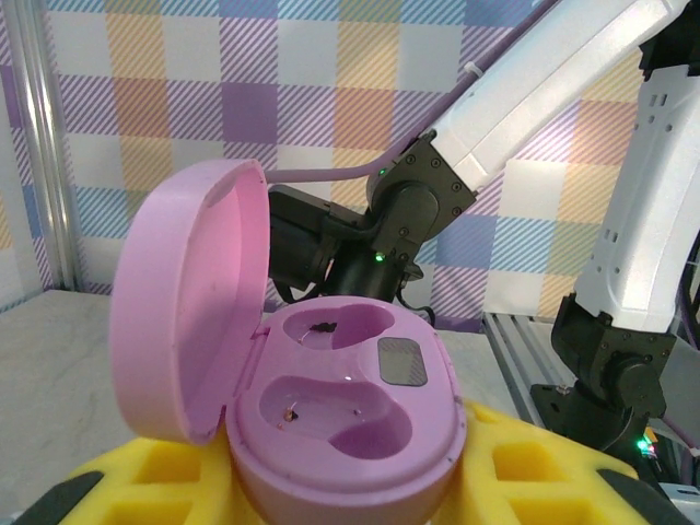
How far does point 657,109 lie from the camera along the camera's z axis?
0.312m

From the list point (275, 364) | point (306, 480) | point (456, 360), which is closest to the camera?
point (306, 480)

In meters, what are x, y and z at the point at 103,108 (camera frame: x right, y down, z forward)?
(-0.385, -0.249, 0.682)

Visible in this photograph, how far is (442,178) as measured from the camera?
0.292m

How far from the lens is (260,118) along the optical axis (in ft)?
2.175

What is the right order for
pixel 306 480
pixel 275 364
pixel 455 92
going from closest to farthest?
pixel 306 480 → pixel 275 364 → pixel 455 92

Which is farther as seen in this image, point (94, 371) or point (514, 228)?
point (514, 228)

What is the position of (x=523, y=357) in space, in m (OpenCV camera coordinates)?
(0.244, 0.127, 0.582)

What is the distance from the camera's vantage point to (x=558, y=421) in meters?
0.441

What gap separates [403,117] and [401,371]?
611mm

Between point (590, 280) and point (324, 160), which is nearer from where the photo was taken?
point (590, 280)

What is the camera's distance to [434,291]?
715 mm

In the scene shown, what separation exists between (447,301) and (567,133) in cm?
30.9

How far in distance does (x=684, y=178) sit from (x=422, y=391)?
0.332m

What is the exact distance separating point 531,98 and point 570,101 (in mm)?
28

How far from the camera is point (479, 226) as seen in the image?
0.676 m

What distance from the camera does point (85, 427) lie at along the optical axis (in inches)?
16.13

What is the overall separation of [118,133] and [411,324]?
741 mm

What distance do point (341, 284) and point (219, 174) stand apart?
0.242 metres

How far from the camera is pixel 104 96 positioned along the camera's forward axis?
2.217 ft

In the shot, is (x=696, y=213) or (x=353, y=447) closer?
(x=353, y=447)

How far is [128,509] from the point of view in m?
0.060

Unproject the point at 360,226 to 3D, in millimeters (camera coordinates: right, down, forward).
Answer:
(12, -27, 311)
